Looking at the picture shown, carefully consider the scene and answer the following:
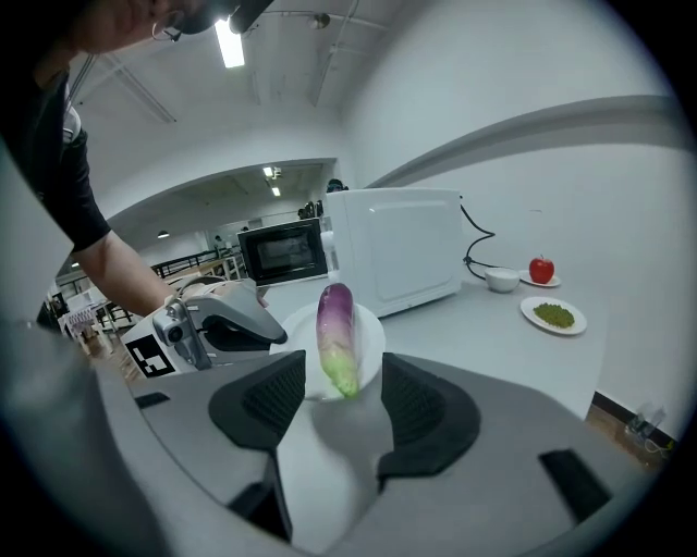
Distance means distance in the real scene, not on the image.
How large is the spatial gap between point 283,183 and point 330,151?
263.4 cm

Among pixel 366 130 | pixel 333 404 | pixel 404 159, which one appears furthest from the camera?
pixel 366 130

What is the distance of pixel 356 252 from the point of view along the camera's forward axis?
28.2cm

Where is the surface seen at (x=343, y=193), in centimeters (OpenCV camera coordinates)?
(-0.4, -13.1, 25.2)

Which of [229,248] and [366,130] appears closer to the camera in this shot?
[366,130]

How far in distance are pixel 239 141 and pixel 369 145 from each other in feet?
6.687

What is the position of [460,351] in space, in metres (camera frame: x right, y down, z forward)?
(0.181, 0.124, 0.216)

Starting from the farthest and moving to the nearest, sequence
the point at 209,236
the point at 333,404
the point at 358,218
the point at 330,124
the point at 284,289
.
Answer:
the point at 209,236 → the point at 330,124 → the point at 284,289 → the point at 358,218 → the point at 333,404

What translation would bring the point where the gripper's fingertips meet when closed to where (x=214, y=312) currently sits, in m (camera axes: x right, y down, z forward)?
(-0.130, -0.012, 0.036)

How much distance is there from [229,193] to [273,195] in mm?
1343

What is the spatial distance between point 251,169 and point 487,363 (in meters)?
3.260

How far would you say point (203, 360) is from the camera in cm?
14.5

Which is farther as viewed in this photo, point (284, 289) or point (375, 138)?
point (375, 138)

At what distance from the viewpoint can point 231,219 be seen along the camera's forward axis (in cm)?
414.9

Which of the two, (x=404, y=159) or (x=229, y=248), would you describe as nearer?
(x=404, y=159)

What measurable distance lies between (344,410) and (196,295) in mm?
217

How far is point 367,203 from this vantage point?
0.264 meters

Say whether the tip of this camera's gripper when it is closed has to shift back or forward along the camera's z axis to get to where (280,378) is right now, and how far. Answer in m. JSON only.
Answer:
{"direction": "back", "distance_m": 0.034}

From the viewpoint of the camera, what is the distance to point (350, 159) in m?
2.439

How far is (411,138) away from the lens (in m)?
1.171

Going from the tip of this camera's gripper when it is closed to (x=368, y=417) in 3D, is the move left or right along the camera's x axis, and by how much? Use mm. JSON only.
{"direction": "right", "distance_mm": 34}

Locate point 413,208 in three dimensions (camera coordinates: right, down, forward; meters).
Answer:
(0.126, -0.122, 0.284)

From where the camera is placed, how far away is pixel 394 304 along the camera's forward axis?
32.8cm

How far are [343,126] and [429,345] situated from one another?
333.2 cm

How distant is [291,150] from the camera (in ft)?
7.288

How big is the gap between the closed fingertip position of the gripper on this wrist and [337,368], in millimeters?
17

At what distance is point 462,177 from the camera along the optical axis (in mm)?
983
